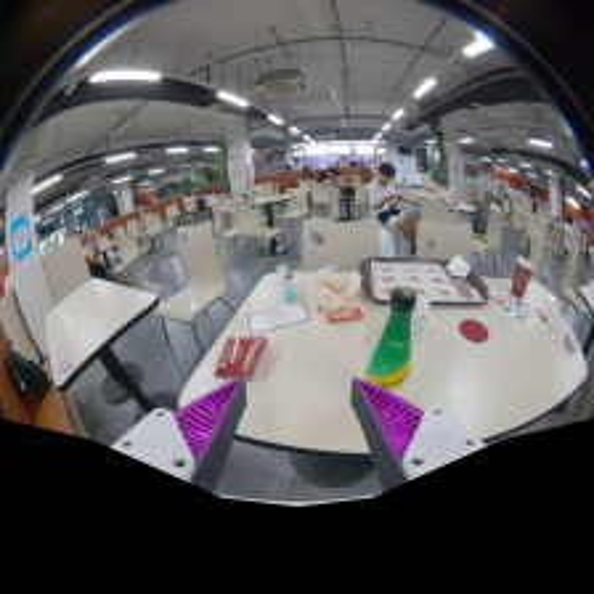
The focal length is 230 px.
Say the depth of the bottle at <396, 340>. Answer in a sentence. The distance between the lens and the bottle at <396, 340> is 0.27 m.
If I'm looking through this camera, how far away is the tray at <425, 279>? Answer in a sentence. From where the picture was taken, the tray at <425, 279> is about 0.65 m away.
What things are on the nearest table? The table holds a green bottle, a small clear bottle, a tray, a red cup, a flat red disc, a dark red packet, a crumpled wrapper and some papers.
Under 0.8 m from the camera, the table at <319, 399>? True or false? true
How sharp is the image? Rather soft and low-resolution.
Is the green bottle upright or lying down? The green bottle is standing upright.
